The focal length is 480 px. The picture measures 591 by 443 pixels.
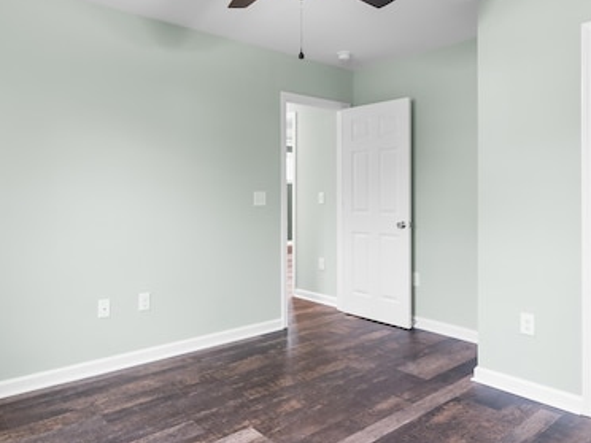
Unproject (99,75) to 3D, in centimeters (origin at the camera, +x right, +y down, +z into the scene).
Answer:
(-128, -96, 310)

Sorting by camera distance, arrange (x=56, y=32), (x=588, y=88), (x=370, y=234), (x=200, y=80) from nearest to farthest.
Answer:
(x=588, y=88), (x=56, y=32), (x=200, y=80), (x=370, y=234)

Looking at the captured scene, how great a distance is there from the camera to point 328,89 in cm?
448

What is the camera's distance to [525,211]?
278cm

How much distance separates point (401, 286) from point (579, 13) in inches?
96.6

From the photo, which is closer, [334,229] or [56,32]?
[56,32]

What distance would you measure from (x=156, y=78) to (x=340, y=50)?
1.58m

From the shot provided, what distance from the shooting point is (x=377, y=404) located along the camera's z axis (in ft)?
8.82

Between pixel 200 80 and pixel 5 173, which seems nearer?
pixel 5 173

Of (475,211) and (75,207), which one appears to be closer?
(75,207)

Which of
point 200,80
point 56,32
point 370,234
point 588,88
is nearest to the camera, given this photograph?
point 588,88

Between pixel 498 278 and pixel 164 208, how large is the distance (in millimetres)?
2298

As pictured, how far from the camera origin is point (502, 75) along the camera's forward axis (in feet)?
9.32

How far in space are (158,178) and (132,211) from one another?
0.30 metres

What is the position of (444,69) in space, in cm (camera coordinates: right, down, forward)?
(124, -127, 393)

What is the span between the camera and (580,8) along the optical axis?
8.19 feet

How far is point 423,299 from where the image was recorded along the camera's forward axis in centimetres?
416

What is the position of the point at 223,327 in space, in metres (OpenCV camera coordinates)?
(-0.57, 0.84, 3.79)

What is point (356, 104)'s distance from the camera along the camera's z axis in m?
4.69

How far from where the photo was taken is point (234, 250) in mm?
3865

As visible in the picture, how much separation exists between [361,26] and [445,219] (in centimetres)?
170

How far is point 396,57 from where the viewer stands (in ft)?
14.0

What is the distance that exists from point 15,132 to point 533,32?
120 inches
